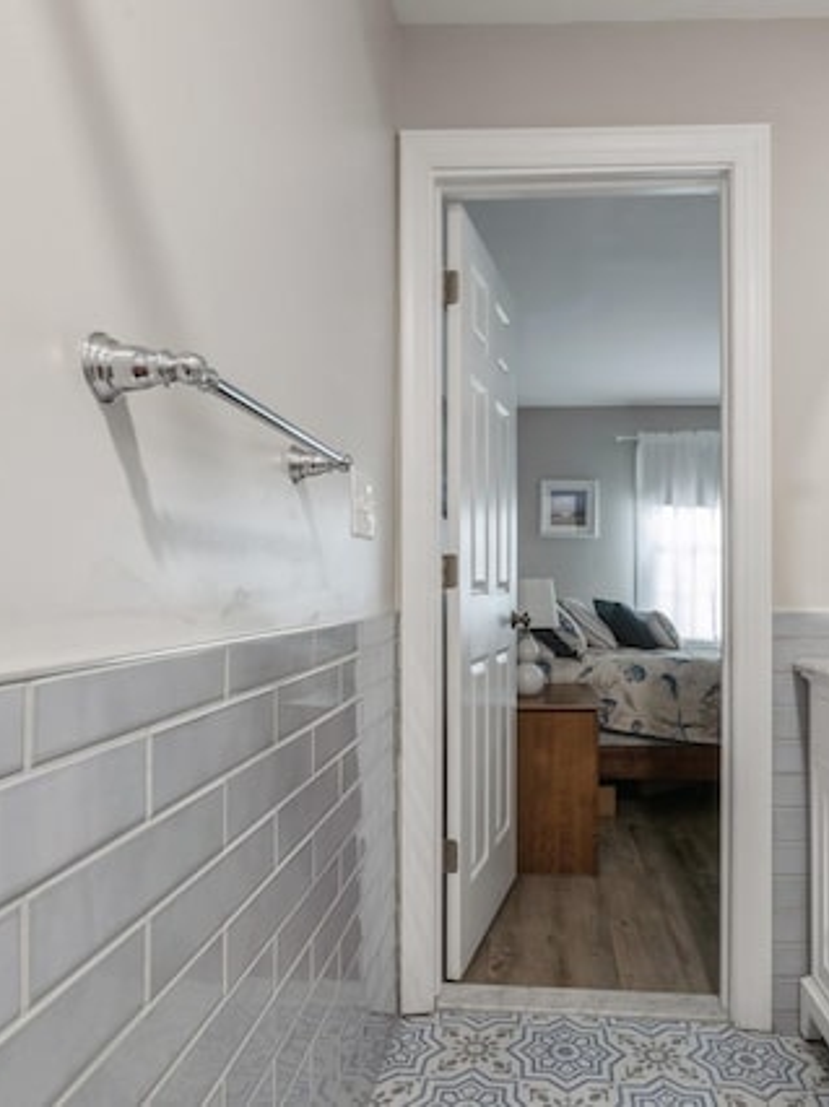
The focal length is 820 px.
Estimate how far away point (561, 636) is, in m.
4.277
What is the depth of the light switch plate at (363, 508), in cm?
158.5
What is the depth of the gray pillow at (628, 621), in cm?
495.7
